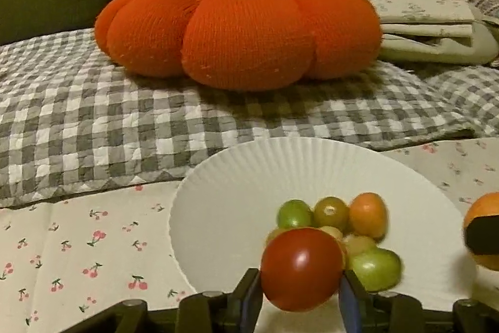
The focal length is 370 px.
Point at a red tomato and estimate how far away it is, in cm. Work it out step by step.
Location: (301, 266)
Endpoints: (302, 228), (302, 311)
Size in pixels = 311 - 228 = 83 px
Real size ≈ 3.4 cm
Distance = focal length * real size / size in pixels = 370 * 3.4 / 83 = 15.2 cm
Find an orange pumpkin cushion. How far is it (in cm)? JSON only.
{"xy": [247, 34], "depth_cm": 31.0}
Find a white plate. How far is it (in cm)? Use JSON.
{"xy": [225, 205], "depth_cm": 26.3}
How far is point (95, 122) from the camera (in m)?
0.306
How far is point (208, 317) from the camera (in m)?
0.089
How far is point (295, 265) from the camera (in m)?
0.139
